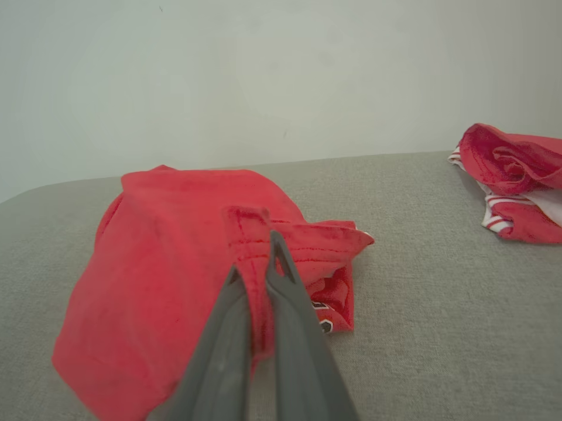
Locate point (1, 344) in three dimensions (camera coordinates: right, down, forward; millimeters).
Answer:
(-222, 107, 213)

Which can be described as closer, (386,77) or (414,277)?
(414,277)

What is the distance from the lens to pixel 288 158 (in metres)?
0.59

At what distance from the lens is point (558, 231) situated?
0.692 ft

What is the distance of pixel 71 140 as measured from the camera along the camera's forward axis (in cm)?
65.7

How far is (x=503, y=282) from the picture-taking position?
192mm

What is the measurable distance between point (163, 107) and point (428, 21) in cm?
49.0

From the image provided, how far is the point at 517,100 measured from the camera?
1.531 feet

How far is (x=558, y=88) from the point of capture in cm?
44.6

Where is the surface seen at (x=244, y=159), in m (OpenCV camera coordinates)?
(-0.078, -0.107, 0.607)

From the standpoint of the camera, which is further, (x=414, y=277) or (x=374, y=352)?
(x=414, y=277)

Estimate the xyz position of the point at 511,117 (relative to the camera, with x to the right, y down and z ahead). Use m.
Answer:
(0.385, -0.156, 0.481)

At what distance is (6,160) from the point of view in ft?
2.39

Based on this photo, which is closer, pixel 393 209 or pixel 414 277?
pixel 414 277

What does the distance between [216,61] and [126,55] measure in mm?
180

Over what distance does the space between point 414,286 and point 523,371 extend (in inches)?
2.72

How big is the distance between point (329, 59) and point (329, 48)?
1.6 centimetres

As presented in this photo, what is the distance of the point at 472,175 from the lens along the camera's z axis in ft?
0.90

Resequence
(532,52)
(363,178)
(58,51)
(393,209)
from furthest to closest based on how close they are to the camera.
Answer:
1. (58,51)
2. (532,52)
3. (363,178)
4. (393,209)

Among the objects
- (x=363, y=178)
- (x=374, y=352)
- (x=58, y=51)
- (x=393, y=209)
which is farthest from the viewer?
(x=58, y=51)

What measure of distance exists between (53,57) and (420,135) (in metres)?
0.74

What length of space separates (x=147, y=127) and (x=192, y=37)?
0.21 meters

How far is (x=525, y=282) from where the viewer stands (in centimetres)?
18.9
